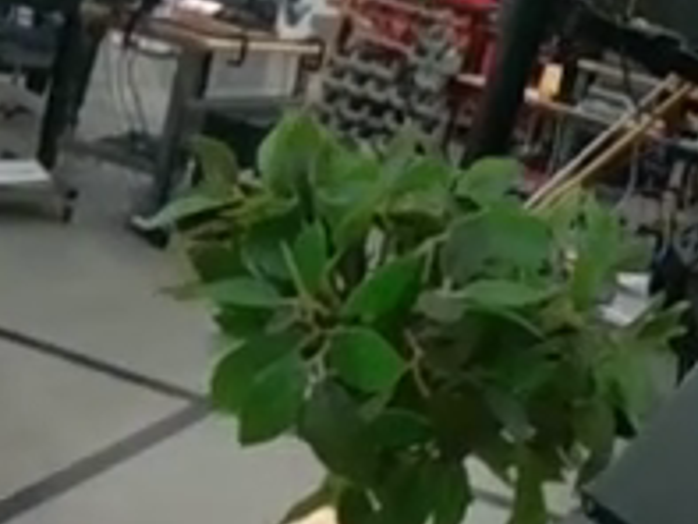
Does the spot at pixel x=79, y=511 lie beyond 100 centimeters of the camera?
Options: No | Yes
Yes
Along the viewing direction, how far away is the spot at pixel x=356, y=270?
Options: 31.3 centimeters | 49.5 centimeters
49.5 centimeters
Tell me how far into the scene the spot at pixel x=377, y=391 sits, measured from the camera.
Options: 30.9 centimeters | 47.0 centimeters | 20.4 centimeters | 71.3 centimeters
47.0 centimeters
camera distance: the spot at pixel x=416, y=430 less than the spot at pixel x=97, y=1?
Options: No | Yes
Yes
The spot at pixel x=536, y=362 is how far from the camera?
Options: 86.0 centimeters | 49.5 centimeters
49.5 centimeters
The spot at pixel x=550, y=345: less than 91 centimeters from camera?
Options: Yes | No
Yes
